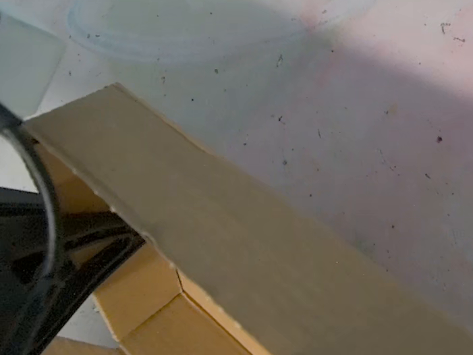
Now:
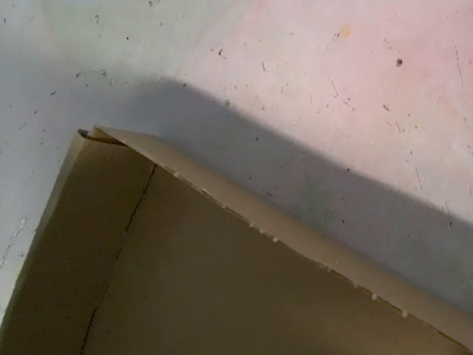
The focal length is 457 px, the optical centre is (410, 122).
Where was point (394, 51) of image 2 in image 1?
[435, 130]
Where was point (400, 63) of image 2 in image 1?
[440, 139]
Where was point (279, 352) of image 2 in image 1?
out of view
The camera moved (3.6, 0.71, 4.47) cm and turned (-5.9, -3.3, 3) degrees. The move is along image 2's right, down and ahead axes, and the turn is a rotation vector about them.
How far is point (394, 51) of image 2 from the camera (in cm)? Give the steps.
In image 1: (435, 130)
Lens distortion: small
Corrected for the turn = (435, 130) rotated by (5.9, 3.3, -3) degrees = (461, 81)
Parallax in x = 461 − 394 = 67 px
Pixels from centre = 461 − 410 = 51 px
Depth = (focal length × move right − pixels from centre × move ahead) ÷ parallax = (457 × 3.6 − 51 × 4.47) ÷ 67 = (1645.2 − 227.97) ÷ 67 = 1417.23 ÷ 67 = 21.2 cm
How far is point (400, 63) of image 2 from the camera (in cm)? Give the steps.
In image 1: (440, 139)
Lens distortion: small
Corrected for the turn = (440, 139) rotated by (5.9, 3.3, -3) degrees = (466, 90)
Parallax in x = 466 − 400 = 66 px
Pixels from centre = 466 − 410 = 56 px
Depth = (focal length × move right − pixels from centre × move ahead) ÷ parallax = (457 × 3.6 − 56 × 4.47) ÷ 66 = (1645.2 − 250.32) ÷ 66 = 1394.88 ÷ 66 = 21.1 cm
